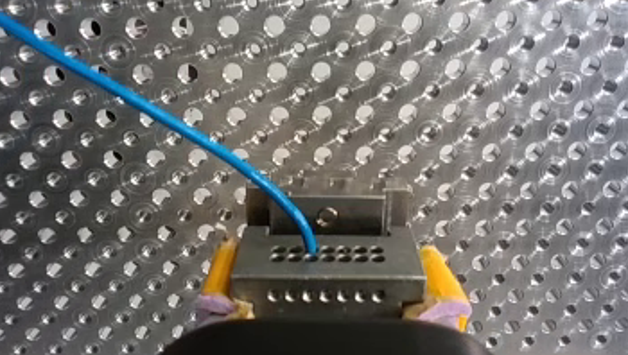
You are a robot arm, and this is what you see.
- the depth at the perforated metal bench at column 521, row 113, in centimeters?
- Roughly 25.0 centimeters from the viewpoint.
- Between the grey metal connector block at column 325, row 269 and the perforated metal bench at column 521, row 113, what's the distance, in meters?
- Roughly 0.171 meters in a straight line.
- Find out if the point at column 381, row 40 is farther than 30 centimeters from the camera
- No.
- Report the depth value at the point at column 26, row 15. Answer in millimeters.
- It's roughly 236 millimeters from the lens.
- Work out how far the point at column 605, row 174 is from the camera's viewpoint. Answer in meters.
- That's 0.260 meters.
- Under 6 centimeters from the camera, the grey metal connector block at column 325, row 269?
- No.
